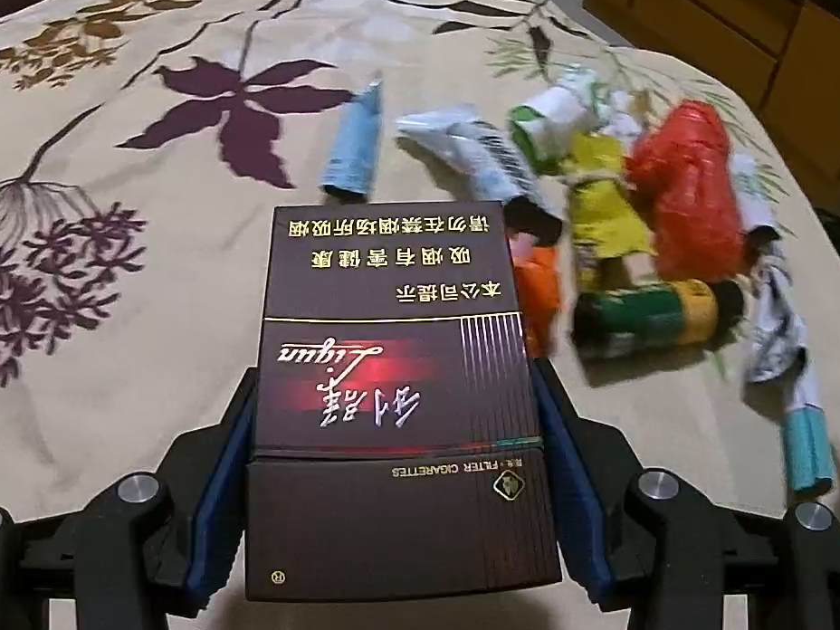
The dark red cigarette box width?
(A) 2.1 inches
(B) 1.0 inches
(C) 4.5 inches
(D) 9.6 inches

(A)

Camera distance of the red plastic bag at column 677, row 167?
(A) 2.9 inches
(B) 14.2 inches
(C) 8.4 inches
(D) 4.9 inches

(C)

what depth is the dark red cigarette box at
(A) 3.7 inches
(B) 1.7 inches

(A)

